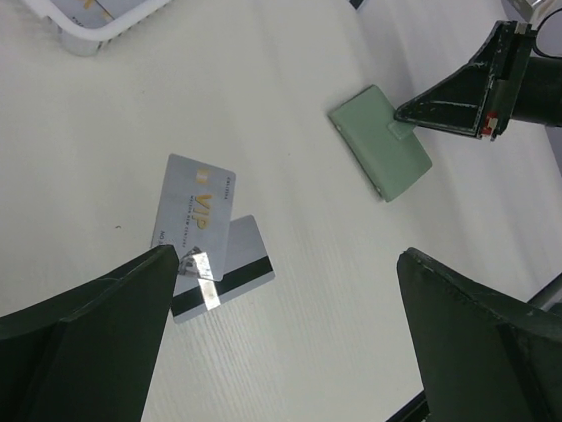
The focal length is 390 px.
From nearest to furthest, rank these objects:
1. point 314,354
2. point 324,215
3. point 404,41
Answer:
1. point 314,354
2. point 324,215
3. point 404,41

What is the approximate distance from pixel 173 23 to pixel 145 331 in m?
0.267

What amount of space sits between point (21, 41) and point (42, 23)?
0.77 inches

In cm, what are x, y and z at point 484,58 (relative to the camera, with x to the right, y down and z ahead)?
(18.5, -13.8, 34.9)

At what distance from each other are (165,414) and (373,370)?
0.184 m

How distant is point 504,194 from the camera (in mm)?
528

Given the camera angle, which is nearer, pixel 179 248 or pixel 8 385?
pixel 8 385

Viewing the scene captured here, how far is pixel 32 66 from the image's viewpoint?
0.245 meters

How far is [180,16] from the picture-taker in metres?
0.311

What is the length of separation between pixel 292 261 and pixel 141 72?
185 mm

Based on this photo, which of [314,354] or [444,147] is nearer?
[314,354]

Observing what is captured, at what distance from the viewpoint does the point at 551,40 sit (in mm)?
649

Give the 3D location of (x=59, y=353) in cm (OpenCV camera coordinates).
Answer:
(-4.3, 2.8, 7.6)

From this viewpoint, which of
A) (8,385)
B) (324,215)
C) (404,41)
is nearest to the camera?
(8,385)

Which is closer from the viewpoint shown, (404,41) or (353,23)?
(353,23)

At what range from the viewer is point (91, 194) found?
250 millimetres

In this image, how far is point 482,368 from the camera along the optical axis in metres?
0.085

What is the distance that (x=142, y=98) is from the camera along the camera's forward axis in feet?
0.921

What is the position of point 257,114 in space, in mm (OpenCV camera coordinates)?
(-20, -82, 332)

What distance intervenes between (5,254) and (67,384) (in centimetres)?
18.1

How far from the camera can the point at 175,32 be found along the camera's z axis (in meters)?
0.306

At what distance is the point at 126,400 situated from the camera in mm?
107
